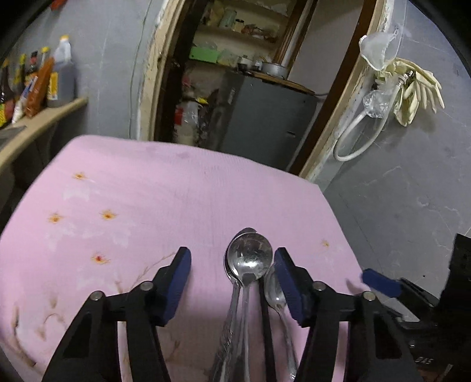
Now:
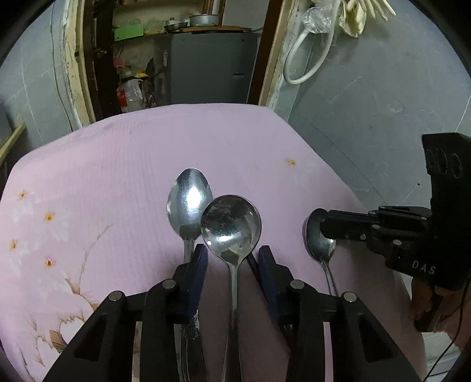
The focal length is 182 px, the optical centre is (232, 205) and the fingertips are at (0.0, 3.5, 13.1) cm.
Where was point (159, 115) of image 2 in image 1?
[231, 166]
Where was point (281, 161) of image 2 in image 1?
[318, 241]
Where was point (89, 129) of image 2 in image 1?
[164, 148]
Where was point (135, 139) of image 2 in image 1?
[208, 181]
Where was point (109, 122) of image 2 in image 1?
[184, 151]
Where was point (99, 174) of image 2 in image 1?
[171, 200]
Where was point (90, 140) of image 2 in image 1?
[164, 161]
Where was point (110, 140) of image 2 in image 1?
[185, 172]
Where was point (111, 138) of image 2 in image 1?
[185, 170]
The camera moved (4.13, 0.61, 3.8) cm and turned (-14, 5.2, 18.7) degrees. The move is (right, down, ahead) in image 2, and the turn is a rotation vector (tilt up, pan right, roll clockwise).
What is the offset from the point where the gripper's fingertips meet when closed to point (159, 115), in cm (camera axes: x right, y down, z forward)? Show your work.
Same point in image 1: (231, 166)
Lens distortion: too large to triangulate
Depth by eye ~ 20.2 cm
Right of the camera ~ -9.5 cm
Down from the camera ~ -11.7 cm
Offset = (right, down, depth) - fingertips = (-9.5, -11.7, 20.2) - (0.0, 3.5, 13.1) = (-9.5, -15.2, 7.1) cm
Between the fingers? no
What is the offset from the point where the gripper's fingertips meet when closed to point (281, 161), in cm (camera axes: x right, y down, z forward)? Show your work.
Same point in image 1: (318, 241)
Lens distortion: too large to triangulate
Depth by eye ~ 19.4 cm
Right of the camera ~ 5.4 cm
Down from the camera ~ -4.9 cm
Offset = (right, down, depth) - fingertips = (5.4, -4.9, 19.4) - (0.0, 3.5, 13.1) = (5.4, -8.4, 6.3) cm
Between the fingers? no
